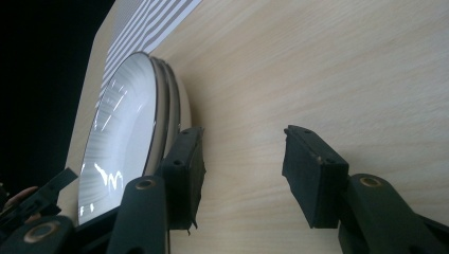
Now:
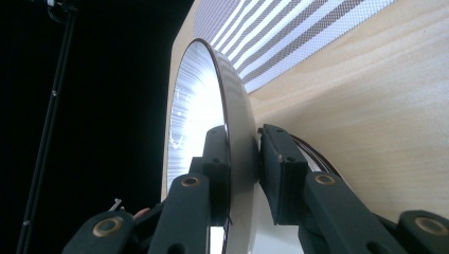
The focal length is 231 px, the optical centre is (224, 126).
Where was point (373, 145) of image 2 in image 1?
[206, 64]
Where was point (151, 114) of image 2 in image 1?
[68, 113]
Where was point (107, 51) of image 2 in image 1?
[18, 37]
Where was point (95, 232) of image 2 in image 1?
on the gripper
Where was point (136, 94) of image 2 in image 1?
[51, 90]
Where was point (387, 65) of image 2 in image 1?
[217, 14]
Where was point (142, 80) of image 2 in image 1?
[61, 76]
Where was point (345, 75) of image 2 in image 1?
[199, 26]
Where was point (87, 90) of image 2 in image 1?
out of view
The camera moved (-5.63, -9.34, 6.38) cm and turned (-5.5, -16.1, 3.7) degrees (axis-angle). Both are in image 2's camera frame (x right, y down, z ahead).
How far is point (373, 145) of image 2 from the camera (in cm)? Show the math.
Same point in image 1: (206, 64)
Lens distortion: small
With the camera's turn undone = (206, 64) rotated by (5.5, 16.1, -3.7) degrees = (267, 37)
Disparity in y = 37 - 145 = -108 px
Pixels from centre = 37 - 126 = -89 px
Depth = (focal length * move down - pixels from centre * move ahead) / disparity = (231 * (-9.34) - (-89) * 6.38) / (-108) = (-2157.54 - (-567.82)) / (-108) = -1589.72 / (-108) = 14.7 cm
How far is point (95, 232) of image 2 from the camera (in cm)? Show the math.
Same point in image 1: it moves with the camera, so can't triangulate
Estimated depth: about 5.3 cm
